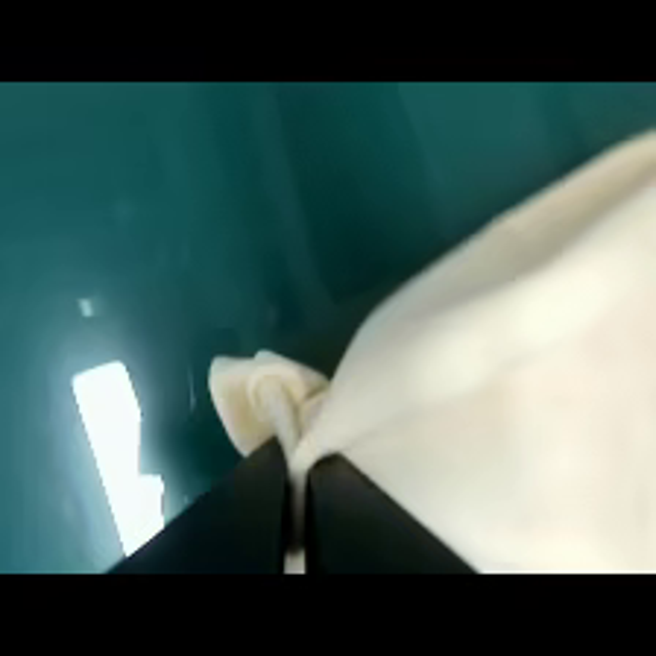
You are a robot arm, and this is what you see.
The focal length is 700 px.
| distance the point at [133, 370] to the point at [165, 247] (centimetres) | 5.6 |
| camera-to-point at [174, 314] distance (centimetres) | 30.9 |
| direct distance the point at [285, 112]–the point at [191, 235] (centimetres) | 7.2 |
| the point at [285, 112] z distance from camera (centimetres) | 32.4 |
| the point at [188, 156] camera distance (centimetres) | 31.7 |
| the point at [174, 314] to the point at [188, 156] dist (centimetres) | 7.2 |
